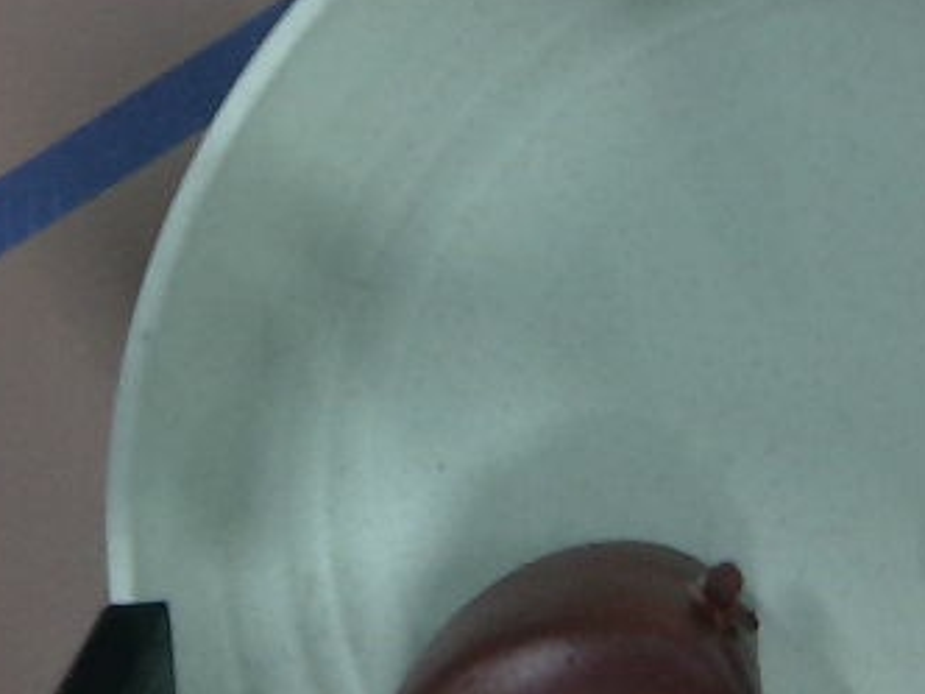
Q: lateral offset of the plate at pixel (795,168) from the end effector's fingertips. Give it in centimetres. No need to be exact.
3 cm right

Does the hand have to go higher or lower in its camera image to point at the plate?
up

distance from camera to the plate? Give it in centimetres. No need to be exact.
17 cm

